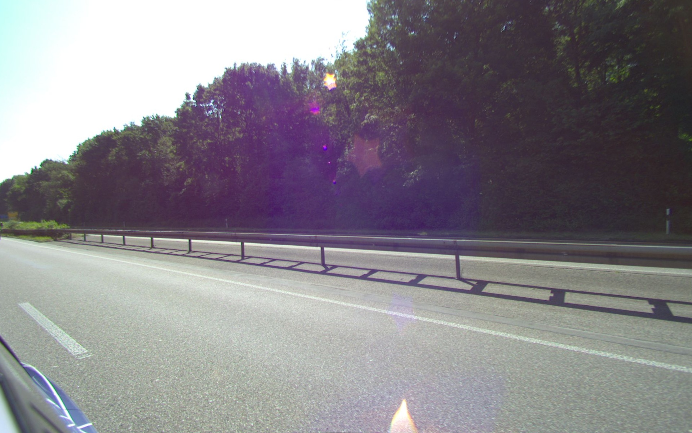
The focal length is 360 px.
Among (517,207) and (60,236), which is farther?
(60,236)

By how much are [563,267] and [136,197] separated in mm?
65851

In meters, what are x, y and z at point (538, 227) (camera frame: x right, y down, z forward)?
(11.07, 0.65, 20.10)

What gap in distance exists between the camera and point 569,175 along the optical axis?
776 inches

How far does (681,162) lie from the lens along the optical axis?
1734 centimetres

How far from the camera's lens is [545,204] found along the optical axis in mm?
20258

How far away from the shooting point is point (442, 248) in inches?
296

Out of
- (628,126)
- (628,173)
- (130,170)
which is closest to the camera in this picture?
(628,126)

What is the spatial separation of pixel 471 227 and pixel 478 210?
3.78 ft

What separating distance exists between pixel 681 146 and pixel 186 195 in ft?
156

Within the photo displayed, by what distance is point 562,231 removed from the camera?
62.8 ft

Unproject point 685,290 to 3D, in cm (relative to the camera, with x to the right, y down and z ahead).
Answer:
(554, 118, 578)

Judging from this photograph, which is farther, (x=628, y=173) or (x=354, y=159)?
(x=354, y=159)

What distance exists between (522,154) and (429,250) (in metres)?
17.7

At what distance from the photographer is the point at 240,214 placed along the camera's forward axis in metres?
41.1

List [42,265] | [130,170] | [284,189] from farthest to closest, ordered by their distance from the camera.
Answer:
[130,170] → [284,189] → [42,265]

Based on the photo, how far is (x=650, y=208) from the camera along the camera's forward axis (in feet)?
57.4

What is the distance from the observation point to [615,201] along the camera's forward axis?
59.7ft

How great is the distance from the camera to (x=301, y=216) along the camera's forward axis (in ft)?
111

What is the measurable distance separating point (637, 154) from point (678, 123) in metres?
2.97

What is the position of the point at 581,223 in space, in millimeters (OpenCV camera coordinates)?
(12667, 439, 18911)

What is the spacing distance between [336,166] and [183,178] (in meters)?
29.8

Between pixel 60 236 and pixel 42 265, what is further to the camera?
pixel 60 236
